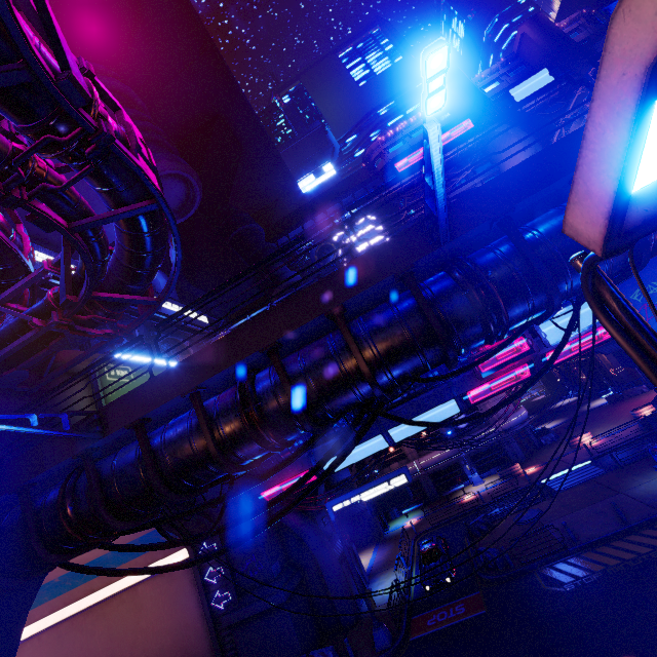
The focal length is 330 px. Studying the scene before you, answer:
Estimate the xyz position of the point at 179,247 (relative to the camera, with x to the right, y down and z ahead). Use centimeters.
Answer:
(-419, -226, 921)

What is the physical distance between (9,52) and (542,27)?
253ft

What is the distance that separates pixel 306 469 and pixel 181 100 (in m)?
60.0

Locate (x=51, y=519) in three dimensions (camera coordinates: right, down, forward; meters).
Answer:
(-6.31, 4.36, 7.49)

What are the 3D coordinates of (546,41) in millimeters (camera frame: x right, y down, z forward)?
(35465, -46647, 53406)

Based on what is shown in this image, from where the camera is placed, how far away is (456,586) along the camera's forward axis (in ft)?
63.8

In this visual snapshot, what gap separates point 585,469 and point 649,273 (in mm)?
16970

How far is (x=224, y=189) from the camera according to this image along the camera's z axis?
61469 mm

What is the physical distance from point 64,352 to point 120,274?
7.38 metres

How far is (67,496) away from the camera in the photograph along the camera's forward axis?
24.4 feet

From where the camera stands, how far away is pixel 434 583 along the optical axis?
19453mm

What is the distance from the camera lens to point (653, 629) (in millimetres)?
11391

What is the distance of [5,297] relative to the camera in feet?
34.7

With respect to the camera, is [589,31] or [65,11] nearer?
[65,11]

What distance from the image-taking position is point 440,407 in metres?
20.2

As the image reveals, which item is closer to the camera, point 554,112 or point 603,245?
point 603,245

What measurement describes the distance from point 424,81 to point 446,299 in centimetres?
357

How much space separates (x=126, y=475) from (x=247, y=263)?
46220mm

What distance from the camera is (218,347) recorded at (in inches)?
270

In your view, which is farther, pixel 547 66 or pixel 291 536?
pixel 547 66

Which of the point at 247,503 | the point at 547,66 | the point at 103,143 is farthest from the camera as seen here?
the point at 547,66

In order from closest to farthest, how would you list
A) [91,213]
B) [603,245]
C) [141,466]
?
[603,245] → [141,466] → [91,213]

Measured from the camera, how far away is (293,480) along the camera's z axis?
21.9 meters
